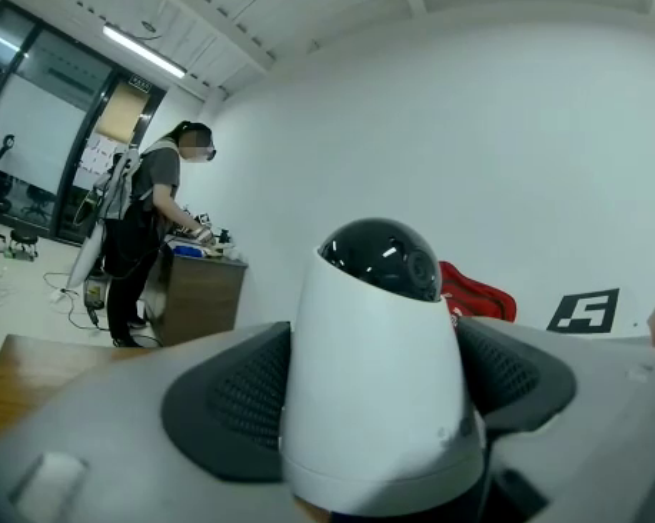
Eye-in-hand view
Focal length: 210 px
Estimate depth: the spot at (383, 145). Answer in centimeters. 93.4 cm
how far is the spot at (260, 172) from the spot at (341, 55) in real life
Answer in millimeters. 1154 mm
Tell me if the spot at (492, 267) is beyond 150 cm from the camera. no
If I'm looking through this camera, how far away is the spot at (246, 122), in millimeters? 1941 mm
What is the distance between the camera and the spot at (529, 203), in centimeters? 53.6 cm
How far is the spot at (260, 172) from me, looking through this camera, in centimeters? 156.3 cm
